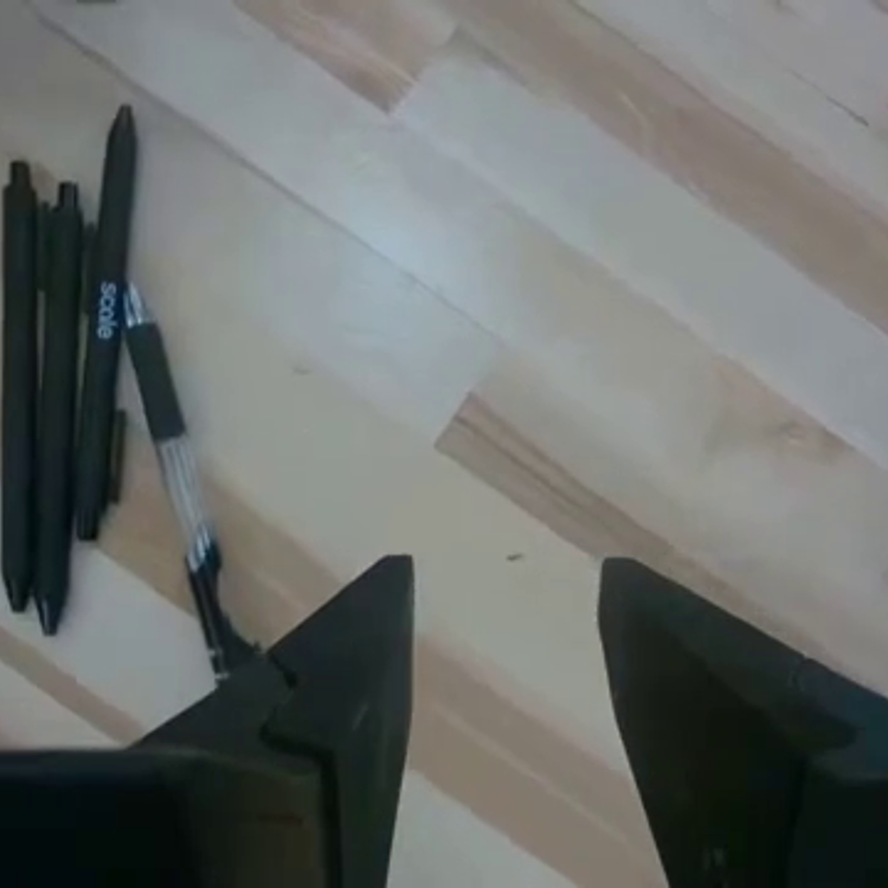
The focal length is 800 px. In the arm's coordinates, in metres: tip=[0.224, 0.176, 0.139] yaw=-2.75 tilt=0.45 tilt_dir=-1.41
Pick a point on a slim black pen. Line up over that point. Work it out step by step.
Slim black pen: pixel (154, 378)
Where the gripper would land: (414, 544)
Error right in the picture: about -0.085 m
Error up in the picture: about 0.053 m
Picture right, in the arm's axes = (cos(yaw), sin(yaw)) = (cos(-2.75), sin(-2.75)) = (-0.924, -0.382)
Picture up, in the arm's axes = (-sin(yaw), cos(yaw)) = (0.382, -0.924)
Move = error right * picture right + error up * picture up = -0.085 * (-0.924, -0.382) + 0.053 * (0.382, -0.924) = (0.099, -0.017) m
Goal = tip + move = (0.224, 0.176) + (0.099, -0.017) = (0.323, 0.159) m
Length of the move = sqrt(0.099^2 + (-0.017)^2) = 0.100 m
Already lined up (within 0.02 m)? 0.100 >= 0.02, so no
